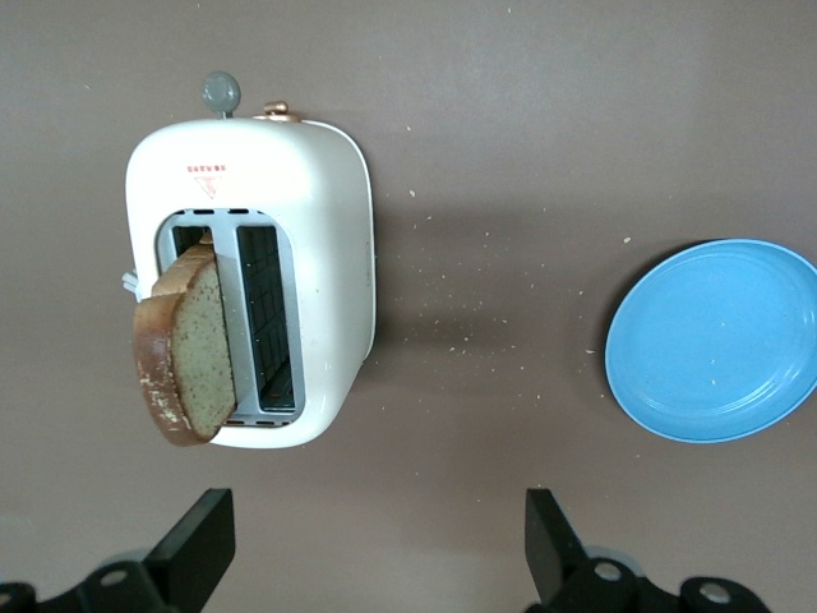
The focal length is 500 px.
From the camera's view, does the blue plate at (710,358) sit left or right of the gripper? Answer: Right.
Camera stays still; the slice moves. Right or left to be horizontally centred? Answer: Right.
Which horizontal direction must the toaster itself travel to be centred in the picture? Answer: Right.
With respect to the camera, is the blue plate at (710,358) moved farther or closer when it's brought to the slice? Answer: Closer.
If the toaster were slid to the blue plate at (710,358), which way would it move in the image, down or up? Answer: Down.
